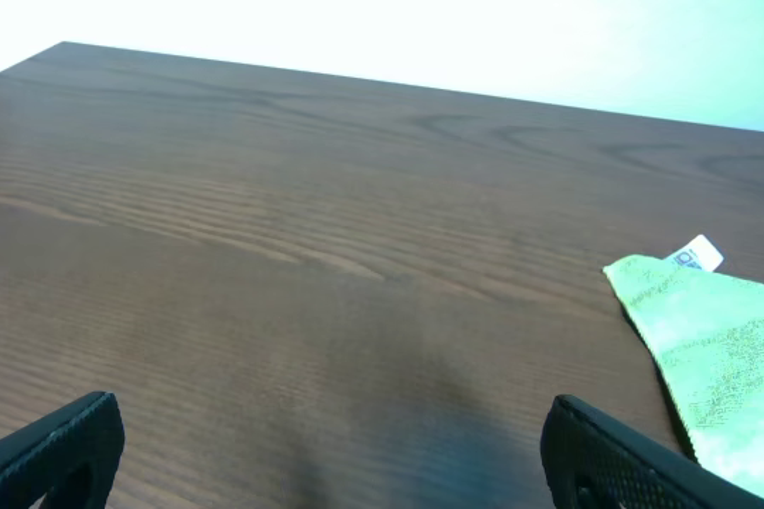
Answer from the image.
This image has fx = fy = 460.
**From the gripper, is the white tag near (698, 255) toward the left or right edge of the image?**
Right

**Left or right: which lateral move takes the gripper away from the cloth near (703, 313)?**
Left

